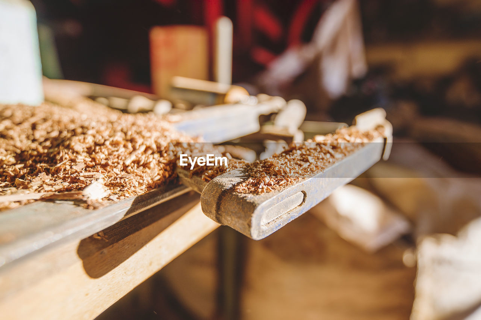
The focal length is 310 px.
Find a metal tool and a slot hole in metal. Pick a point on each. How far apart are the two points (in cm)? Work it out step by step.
Metal tool: pixel (291, 197), depth ≈ 23.2 cm
Slot hole in metal: pixel (283, 208), depth ≈ 22.9 cm
Difference across the image ≈ 1.0 cm
Depth difference = 23.2 - 22.9 = 0.3 cm
Straight-line distance = sqrt(difference across the image^2 + depth difference^2) = sqrt(1.0^2 + 0.3^2) = 1.0 cm
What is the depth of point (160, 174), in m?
0.273
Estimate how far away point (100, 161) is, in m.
0.274
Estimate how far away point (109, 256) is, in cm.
25.1
